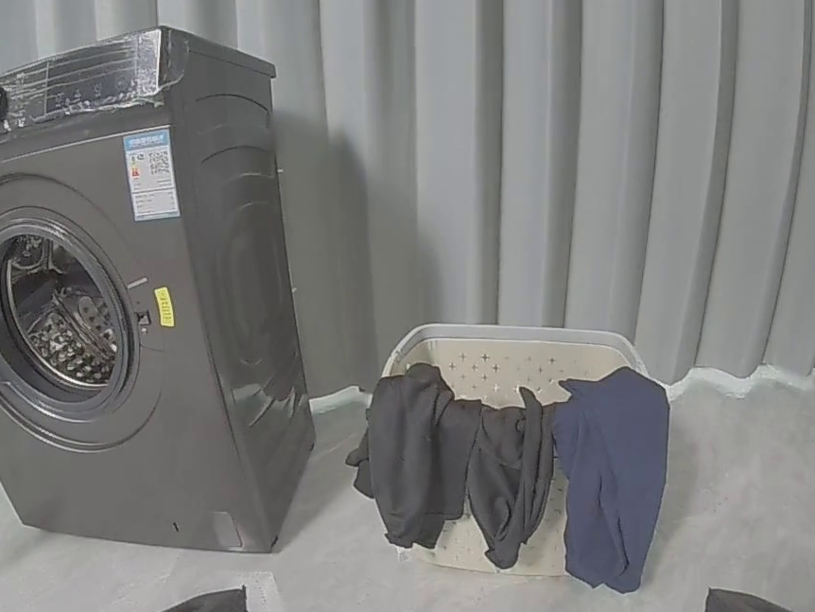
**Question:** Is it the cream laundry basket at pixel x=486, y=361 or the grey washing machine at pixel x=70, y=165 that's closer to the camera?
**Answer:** the grey washing machine

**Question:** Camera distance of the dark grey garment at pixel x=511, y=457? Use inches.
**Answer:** 24.8 inches

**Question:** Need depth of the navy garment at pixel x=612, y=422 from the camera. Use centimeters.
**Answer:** 58.7 centimeters

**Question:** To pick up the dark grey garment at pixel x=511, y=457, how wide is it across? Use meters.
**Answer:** 0.108 meters

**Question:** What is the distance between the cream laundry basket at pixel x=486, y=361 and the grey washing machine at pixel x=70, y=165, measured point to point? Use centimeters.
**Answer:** 71.6 centimeters

